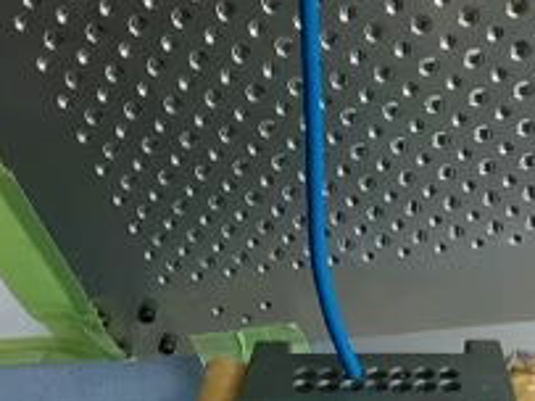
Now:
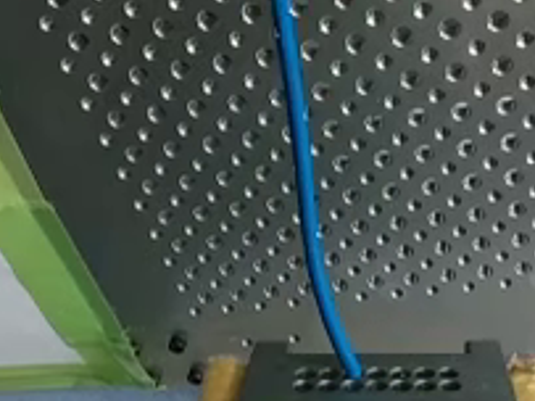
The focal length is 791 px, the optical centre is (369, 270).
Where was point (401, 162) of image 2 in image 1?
[369, 120]
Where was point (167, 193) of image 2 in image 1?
[129, 157]
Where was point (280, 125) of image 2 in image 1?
[244, 82]
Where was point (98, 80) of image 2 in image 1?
[54, 39]
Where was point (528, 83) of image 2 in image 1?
[495, 35]
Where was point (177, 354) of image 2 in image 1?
[147, 324]
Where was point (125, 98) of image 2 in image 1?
[82, 57]
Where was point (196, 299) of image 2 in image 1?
[164, 267]
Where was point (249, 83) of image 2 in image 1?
[209, 38]
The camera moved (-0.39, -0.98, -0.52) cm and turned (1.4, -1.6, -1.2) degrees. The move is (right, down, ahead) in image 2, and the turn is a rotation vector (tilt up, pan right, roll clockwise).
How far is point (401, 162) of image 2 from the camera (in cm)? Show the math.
Match in image 1: (369, 120)
Lens distortion: small
Without the rotation = (369, 120) rotated by (-1.4, 1.6, 1.2) degrees = (394, 140)
Shift in y = 140 − 162 = -22 px
Pixels from centre = 140 − 270 = -130 px
Depth = (focal length × move down − pixels from centre × move ahead) / shift = (791 × (-0.98) − (-130) × (-0.52)) / (-22) = (-775.18 − 67.6) / (-22) = -842.78 / (-22) = 38.3 cm
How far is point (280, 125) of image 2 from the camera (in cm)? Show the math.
Match in image 1: (244, 82)
Lens distortion: small
Without the rotation = (244, 82) rotated by (-1.4, 1.6, 1.2) degrees = (271, 101)
Shift in y = 101 − 125 = -24 px
Pixels from centre = 101 − 270 = -169 px
Depth = (focal length × move down − pixels from centre × move ahead) / shift = (791 × (-0.98) − (-169) × (-0.52)) / (-24) = (-775.18 − 87.88) / (-24) = -863.06 / (-24) = 36.0 cm
